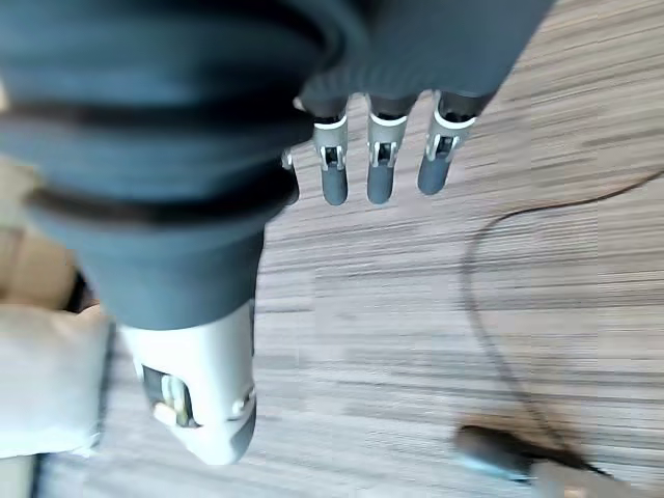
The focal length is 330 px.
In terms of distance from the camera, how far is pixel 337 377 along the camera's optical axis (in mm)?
717

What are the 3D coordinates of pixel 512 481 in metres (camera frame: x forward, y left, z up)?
(0.550, -0.326, -0.363)

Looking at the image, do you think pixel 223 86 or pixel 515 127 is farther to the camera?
pixel 515 127

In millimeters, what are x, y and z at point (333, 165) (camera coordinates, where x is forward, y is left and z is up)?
(167, -9, 51)

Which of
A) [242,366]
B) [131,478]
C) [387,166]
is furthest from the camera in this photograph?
[131,478]

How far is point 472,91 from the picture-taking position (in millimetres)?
84

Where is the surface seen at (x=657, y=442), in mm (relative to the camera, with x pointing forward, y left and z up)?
(489, -520, -271)

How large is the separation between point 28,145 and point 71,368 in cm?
112.1

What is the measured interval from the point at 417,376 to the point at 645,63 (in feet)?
2.456

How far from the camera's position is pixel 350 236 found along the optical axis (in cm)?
79.1

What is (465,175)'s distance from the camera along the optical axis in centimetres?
71.0

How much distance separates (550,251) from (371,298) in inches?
13.62

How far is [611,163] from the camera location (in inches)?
23.54

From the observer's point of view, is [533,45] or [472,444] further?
[533,45]

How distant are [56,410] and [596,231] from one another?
130.5 cm

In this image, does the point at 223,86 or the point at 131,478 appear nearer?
the point at 223,86

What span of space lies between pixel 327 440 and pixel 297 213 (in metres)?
0.543

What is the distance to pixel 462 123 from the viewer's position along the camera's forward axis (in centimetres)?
11.4

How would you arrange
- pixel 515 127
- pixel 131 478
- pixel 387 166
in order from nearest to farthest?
pixel 387 166, pixel 515 127, pixel 131 478

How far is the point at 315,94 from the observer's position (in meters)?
0.083

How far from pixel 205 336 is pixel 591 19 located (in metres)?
1.022

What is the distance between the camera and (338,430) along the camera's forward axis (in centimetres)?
68.9

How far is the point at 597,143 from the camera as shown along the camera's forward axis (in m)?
0.617
